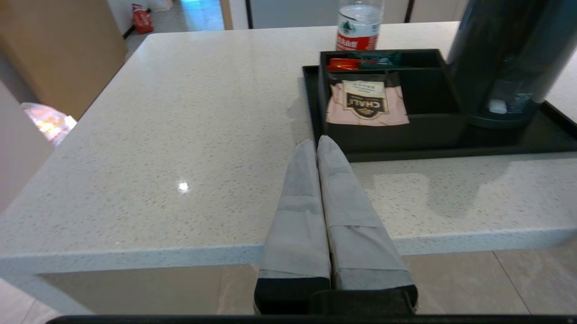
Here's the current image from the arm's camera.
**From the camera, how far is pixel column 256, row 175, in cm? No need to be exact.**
36 centimeters

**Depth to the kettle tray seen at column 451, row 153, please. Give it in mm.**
367 millimeters

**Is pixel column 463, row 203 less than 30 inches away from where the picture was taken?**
yes

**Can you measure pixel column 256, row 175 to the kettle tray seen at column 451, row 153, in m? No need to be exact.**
0.24 meters

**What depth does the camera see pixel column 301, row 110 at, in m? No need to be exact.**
0.45 meters

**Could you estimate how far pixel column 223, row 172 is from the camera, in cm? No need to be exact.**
36 centimeters

